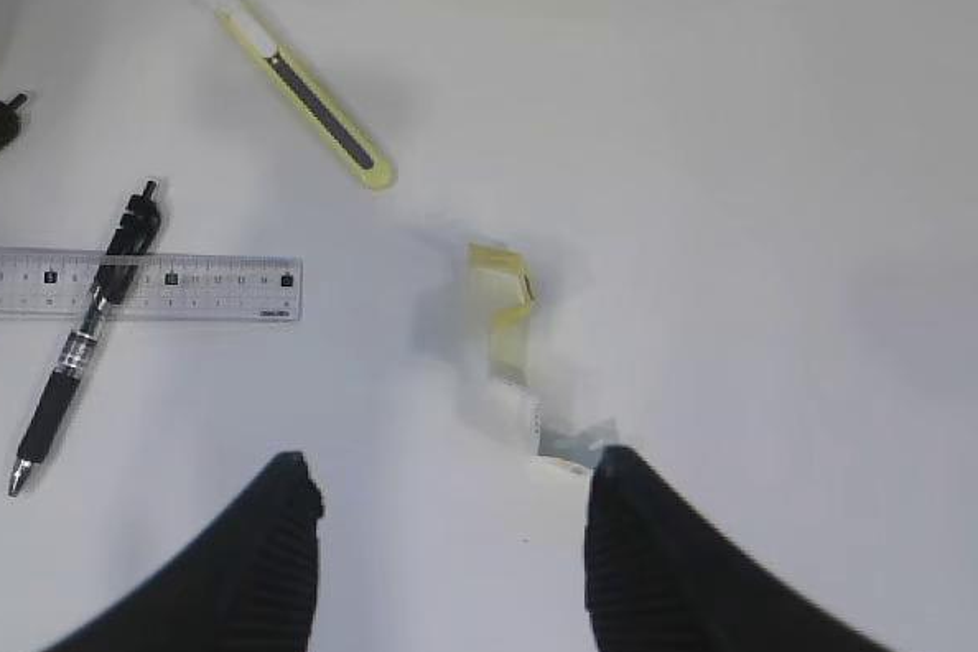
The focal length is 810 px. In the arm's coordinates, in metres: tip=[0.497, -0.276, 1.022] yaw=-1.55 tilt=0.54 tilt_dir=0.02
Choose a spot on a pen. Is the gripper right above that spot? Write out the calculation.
Pen: pixel (142, 219)
Going straight down, the gripper lands at: (436, 422)
Error right in the image ≈ -0.132 m
Error up in the image ≈ 0.092 m
Image right, in the arm's axes = (cos(yaw), sin(yaw)) = (cos(-1.55), sin(-1.55)) = (0.021, -1.000)
Image up, in the arm's axes = (-sin(yaw), cos(yaw)) = (1.000, 0.021)
Move = error right * image right + error up * image up = -0.132 * (0.021, -1.000) + 0.092 * (1.000, 0.021) = (0.089, 0.134) m
New position = tip + move = (0.497, -0.276) + (0.089, 0.134) = (0.586, -0.142) m
Distance to move = sqrt(0.089^2 + 0.134^2) = 0.161 m
Lined up (within 0.02 m)? 0.161 >= 0.02, so no
